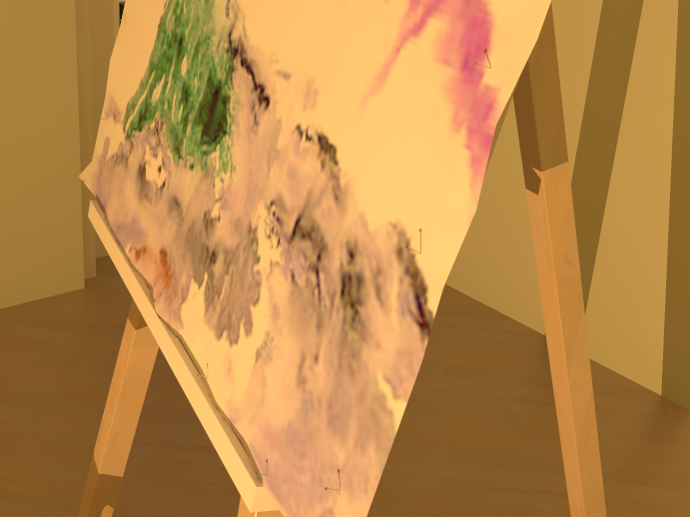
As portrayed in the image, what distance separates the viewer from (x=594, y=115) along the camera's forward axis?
8.19 ft

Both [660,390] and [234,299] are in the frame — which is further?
[660,390]

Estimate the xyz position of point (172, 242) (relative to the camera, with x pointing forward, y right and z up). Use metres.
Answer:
(1.17, -0.23, 0.02)

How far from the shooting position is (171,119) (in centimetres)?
122

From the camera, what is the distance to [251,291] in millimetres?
941

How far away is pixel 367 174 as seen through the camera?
76 centimetres

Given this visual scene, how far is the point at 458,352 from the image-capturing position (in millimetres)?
2640

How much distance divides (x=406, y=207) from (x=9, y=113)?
2.01 m

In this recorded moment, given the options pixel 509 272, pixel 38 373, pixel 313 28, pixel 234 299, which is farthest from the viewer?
pixel 509 272

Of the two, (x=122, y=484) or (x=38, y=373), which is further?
(x=38, y=373)

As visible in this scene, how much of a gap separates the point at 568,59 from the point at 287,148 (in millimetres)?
1815

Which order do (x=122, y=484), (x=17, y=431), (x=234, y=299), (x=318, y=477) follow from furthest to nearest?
(x=17, y=431)
(x=122, y=484)
(x=234, y=299)
(x=318, y=477)

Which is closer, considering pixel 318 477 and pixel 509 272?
pixel 318 477

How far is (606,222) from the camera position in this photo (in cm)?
254

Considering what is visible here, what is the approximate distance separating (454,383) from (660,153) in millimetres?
821

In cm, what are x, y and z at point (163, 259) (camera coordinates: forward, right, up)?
(119, -25, 0)

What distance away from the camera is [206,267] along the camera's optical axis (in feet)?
3.46

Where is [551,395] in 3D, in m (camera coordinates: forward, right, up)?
(2.47, 0.57, -0.38)

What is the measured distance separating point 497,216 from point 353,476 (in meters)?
2.17

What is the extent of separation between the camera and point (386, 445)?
2.29 ft

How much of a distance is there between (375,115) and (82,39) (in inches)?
79.6

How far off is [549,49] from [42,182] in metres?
1.76

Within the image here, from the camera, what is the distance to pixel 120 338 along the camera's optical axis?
2.53m
